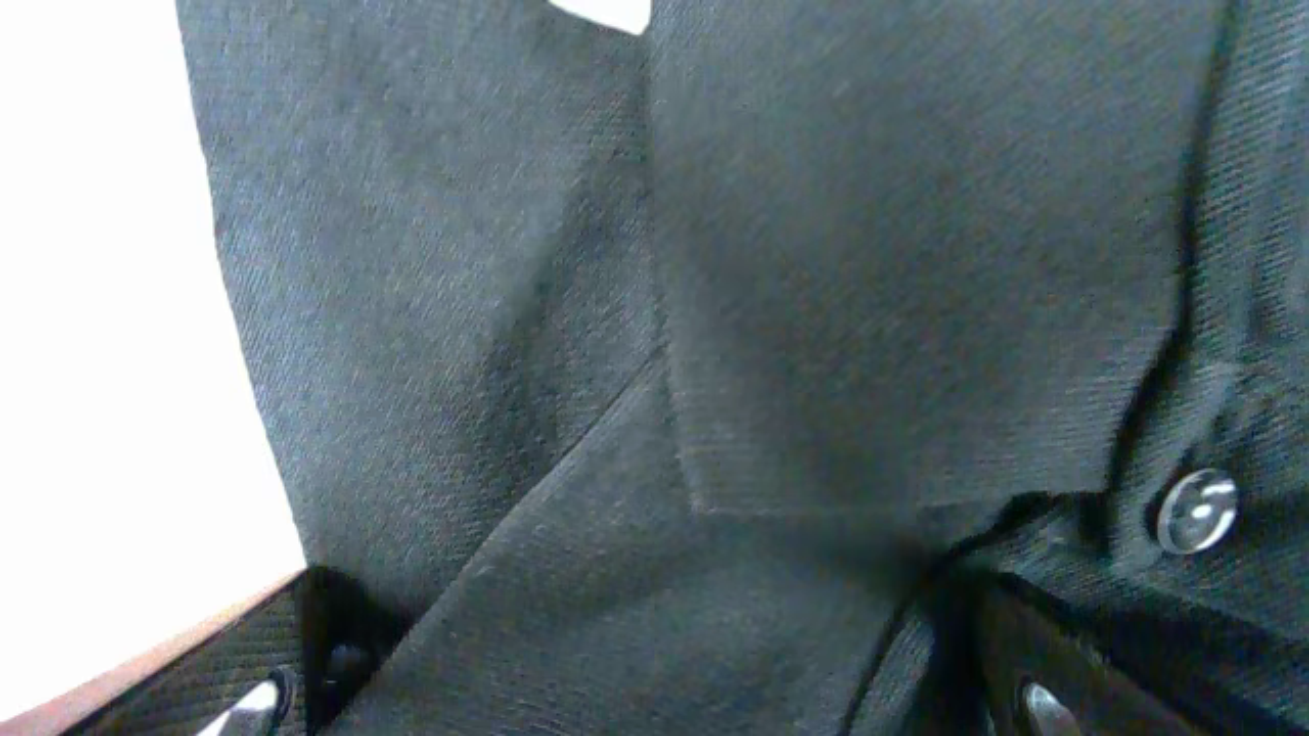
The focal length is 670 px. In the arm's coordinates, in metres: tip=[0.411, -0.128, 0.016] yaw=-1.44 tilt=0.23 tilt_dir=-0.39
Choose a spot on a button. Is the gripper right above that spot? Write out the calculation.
Button: pixel (1197, 512)
Going straight down, the gripper lands at: (649, 604)
Offset right in the image ≈ 0.079 m
Offset up in the image ≈ 0.013 m
Image right, in the arm's axes = (cos(yaw), sin(yaw)) = (cos(-1.44), sin(-1.44)) = (0.130, -0.991)
Image up, in the arm's axes = (-sin(yaw), cos(yaw)) = (0.991, 0.130)
Move = offset right × image right + offset up × image up = 0.079 × (0.130, -0.991) + 0.013 × (0.991, 0.130) = (0.023, -0.077) m
Target = tip + move = (0.411, -0.128) + (0.023, -0.077) = (0.434, -0.205) m
Length of the move = √(0.023² + (-0.077)²) = 0.080 m
Lined up (within 0.02 m)? 0.080 ≥ 0.02, so no
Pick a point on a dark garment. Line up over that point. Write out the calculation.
Dark garment: pixel (770, 293)
Going straight down, the gripper lands at: (649, 604)
Offset right in the image ≈ 0.019 m
Offset up in the image ≈ 0.043 m
Image right, in the arm's axes = (cos(yaw), sin(yaw)) = (cos(-1.44), sin(-1.44)) = (0.130, -0.991)
Image up, in the arm's axes = (-sin(yaw), cos(yaw)) = (0.991, 0.130)
Move = offset right × image right + offset up × image up = 0.019 × (0.130, -0.991) + 0.043 × (0.991, 0.130) = (0.045, -0.013) m
Target = tip + move = (0.411, -0.128) + (0.045, -0.013) = (0.456, -0.141) m
Length of the move = √(0.045² + (-0.013)²) = 0.047 m
Lined up to begin with (within 0.02 m)? 0.047 ≥ 0.02, so no
